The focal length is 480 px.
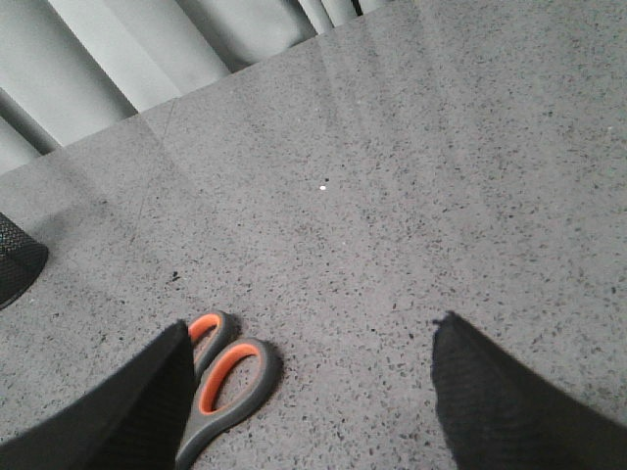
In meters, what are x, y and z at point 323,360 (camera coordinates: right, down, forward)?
(0.003, 0.072, 0.253)

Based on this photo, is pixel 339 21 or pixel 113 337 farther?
pixel 339 21

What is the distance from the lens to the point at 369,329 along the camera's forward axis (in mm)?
254

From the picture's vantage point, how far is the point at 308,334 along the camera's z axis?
26.9 centimetres

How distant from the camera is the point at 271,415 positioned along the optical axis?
0.803ft

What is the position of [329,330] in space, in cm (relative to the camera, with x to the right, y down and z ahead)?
(0.7, 5.8, 26.4)

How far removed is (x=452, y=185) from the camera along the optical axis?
0.298 m

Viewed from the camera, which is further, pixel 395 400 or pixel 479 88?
pixel 479 88

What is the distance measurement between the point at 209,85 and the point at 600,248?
0.451 m

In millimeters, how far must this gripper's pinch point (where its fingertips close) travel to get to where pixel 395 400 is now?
122

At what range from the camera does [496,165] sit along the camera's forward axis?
0.293 meters

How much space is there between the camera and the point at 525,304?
0.228 metres

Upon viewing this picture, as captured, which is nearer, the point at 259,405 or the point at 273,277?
the point at 259,405

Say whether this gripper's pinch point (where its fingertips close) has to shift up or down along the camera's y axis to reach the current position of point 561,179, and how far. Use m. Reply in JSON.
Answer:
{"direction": "up", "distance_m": 0.057}

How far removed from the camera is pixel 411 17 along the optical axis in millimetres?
465

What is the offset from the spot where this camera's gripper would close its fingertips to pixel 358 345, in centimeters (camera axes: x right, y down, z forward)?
(2.1, 3.1, 13.3)

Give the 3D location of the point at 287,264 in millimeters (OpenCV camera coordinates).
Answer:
(-19, 26, 312)

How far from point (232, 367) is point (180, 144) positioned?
0.286 meters

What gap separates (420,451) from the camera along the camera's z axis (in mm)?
204

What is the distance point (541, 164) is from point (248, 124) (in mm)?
274

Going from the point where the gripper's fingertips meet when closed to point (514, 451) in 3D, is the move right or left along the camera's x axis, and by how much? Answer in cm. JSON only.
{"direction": "right", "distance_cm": 2.9}

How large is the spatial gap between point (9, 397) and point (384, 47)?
0.415 metres

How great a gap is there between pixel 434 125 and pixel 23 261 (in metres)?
0.373

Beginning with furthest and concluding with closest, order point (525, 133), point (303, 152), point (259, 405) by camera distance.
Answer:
point (303, 152), point (525, 133), point (259, 405)

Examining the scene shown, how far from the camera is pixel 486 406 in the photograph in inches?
3.35

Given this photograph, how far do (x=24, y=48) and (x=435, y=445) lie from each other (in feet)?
1.890

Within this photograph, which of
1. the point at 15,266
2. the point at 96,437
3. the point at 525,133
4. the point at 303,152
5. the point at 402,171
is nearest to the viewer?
the point at 96,437
